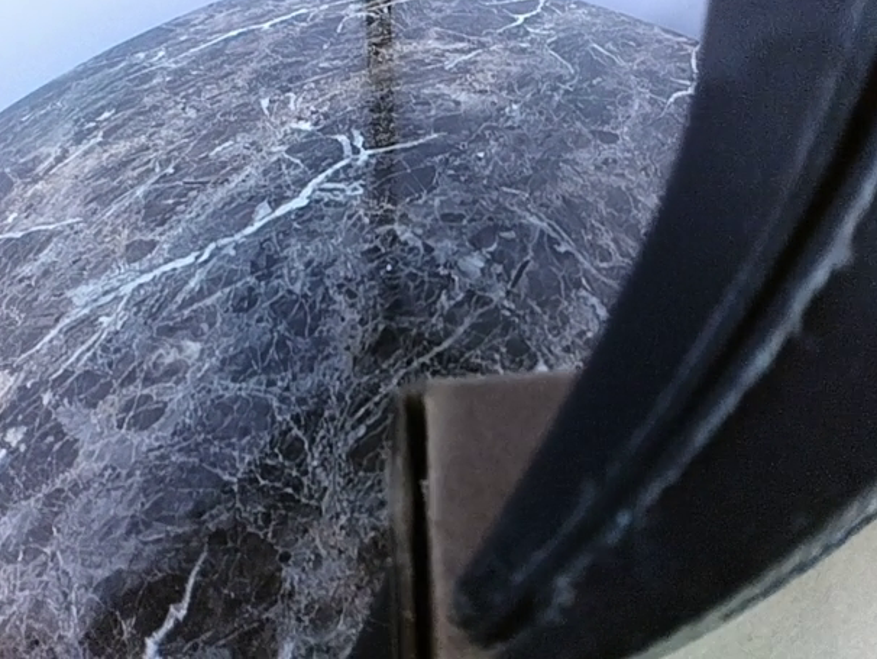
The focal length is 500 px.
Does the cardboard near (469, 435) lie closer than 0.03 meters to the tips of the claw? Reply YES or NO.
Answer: NO
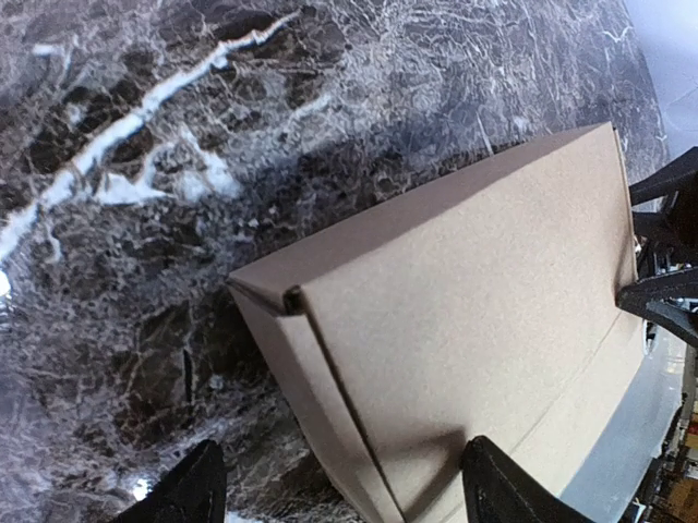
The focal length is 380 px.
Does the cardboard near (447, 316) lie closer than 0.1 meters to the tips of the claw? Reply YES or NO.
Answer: YES
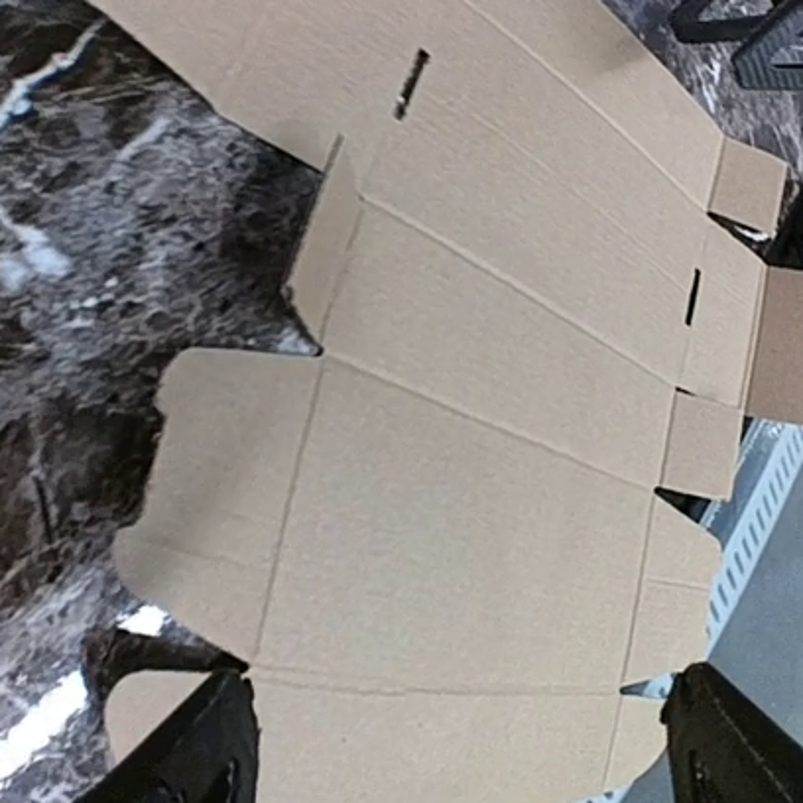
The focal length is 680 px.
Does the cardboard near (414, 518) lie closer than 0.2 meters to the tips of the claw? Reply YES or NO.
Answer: YES
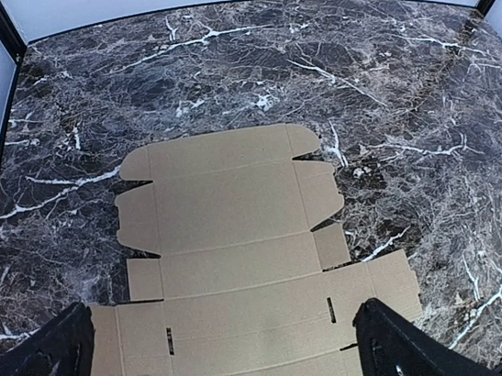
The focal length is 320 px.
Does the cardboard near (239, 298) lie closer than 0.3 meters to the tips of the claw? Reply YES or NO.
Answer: YES
